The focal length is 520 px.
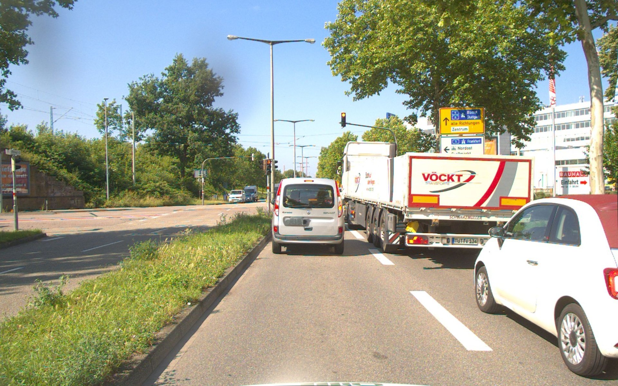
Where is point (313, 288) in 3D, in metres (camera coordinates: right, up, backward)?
(-0.01, -1.47, -8.07)

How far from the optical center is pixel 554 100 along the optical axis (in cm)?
3826

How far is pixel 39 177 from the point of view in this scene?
154 feet

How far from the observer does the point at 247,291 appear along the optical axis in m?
7.71

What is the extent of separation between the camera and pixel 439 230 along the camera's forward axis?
43.2 feet

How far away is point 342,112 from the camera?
31.6 m

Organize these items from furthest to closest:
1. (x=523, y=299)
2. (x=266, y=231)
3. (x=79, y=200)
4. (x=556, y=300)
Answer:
(x=79, y=200), (x=266, y=231), (x=523, y=299), (x=556, y=300)

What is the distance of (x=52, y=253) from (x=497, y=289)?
12352mm

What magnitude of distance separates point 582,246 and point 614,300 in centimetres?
66

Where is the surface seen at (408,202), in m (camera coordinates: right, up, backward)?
(1.85, -0.23, -10.16)

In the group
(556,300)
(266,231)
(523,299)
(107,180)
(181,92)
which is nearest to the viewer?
(556,300)

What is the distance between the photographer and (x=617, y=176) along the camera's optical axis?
23.5 metres

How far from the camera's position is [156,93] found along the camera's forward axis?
77.1 metres

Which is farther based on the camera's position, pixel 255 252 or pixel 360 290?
pixel 255 252

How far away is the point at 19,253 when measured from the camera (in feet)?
48.6

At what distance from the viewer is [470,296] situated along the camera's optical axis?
7.65m

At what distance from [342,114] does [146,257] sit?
2325cm

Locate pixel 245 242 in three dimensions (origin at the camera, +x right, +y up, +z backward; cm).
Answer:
(-152, -111, -1152)

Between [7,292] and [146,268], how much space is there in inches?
85.7

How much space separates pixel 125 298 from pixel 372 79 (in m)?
21.4

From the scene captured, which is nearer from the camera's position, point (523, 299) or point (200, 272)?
point (523, 299)

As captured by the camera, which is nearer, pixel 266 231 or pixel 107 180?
pixel 266 231

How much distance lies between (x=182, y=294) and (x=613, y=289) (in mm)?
4506
